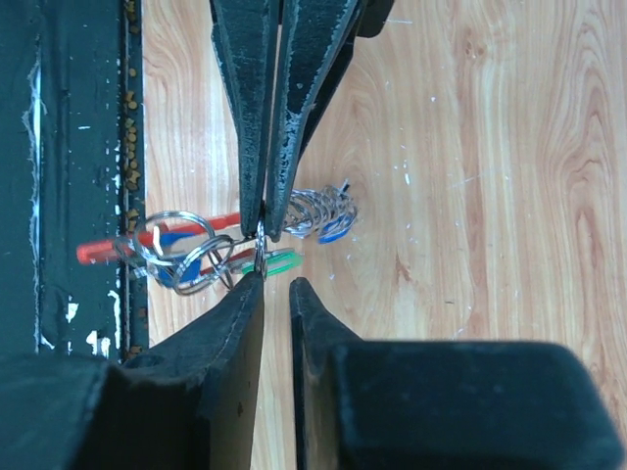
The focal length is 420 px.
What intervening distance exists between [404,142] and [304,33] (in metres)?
0.262

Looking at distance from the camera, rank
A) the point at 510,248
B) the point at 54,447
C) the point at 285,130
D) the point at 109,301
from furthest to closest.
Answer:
1. the point at 510,248
2. the point at 109,301
3. the point at 285,130
4. the point at 54,447

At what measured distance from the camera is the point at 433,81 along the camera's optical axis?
1.151 ft

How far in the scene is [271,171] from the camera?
0.117 m

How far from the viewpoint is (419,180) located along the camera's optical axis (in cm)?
34.7

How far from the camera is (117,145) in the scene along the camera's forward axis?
1.078 ft

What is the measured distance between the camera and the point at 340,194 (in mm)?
340

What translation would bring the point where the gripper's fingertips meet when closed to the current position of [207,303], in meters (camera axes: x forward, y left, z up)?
(0.180, 0.071, -0.037)

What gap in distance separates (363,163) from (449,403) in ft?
1.054

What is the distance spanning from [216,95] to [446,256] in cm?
22.7

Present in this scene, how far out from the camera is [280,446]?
0.329 m

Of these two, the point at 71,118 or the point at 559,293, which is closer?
the point at 71,118

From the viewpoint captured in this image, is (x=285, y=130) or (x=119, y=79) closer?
(x=285, y=130)

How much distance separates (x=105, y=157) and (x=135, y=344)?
0.152 meters

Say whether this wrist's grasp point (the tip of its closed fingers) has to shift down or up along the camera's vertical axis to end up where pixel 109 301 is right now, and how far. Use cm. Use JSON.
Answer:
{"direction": "down", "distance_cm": 3.5}

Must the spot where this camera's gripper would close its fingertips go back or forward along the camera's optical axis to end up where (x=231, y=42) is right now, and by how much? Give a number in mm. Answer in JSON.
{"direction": "back", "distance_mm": 49}

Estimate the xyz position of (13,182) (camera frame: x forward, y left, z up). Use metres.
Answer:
(0.316, 0.236, 0.041)

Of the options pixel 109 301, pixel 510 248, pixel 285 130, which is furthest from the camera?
pixel 510 248

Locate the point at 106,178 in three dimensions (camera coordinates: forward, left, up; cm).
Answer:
(32.6, 16.6, 4.5)

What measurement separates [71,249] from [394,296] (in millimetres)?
259

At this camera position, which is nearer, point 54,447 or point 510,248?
point 54,447

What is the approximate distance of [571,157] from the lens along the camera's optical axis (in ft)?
1.176

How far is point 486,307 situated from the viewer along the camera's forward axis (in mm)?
347

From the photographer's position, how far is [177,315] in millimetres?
327

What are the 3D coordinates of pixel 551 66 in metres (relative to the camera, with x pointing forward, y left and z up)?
(0.360, -0.200, 0.142)

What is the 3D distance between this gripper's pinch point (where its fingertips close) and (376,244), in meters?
0.203

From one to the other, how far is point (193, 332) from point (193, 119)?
0.276m
